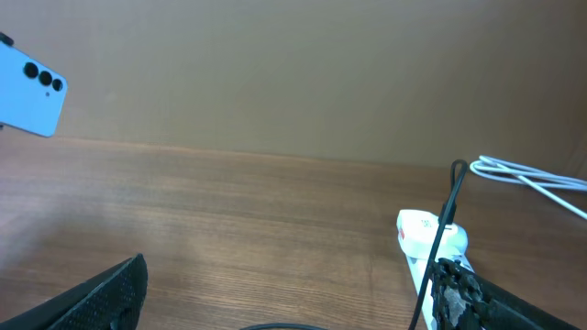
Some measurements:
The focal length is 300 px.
Q1. Would lining up on the phone mean heading right? Format: JSON
A1. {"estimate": false}

Q2. Given the gripper's current pointing direction, how far ahead of the fingertips is the phone? Answer in cm. No need to be exact. Format: JSON
A2. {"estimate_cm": 22}

Q3. In the wrist cam view, is the phone up or down from where the gripper points, and by how much? Answer in cm. No need to be exact. Format: JSON Positive means down.
A3. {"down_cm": -2}

